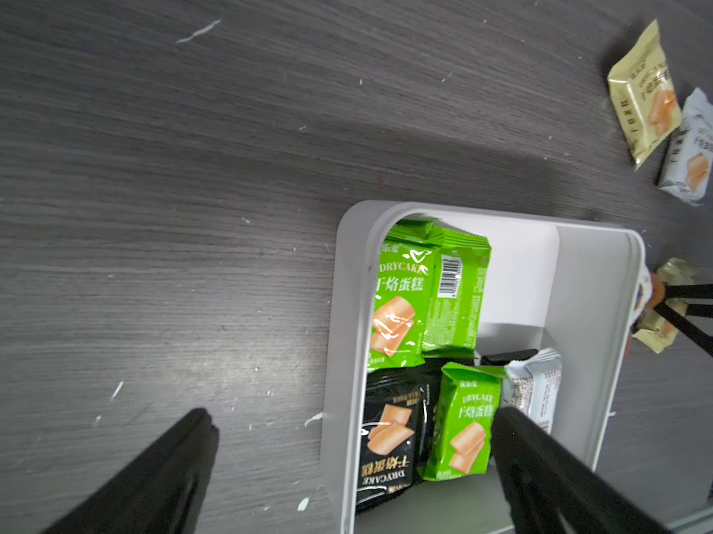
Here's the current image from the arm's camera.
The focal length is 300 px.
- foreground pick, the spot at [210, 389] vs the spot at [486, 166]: The spot at [210, 389]
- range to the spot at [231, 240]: 15.8cm
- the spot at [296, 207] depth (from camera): 16.8cm
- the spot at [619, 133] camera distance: 25.3cm
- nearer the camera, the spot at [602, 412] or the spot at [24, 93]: The spot at [24, 93]
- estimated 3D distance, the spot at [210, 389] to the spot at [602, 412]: 25.5cm
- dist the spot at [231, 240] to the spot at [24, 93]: 10.0cm
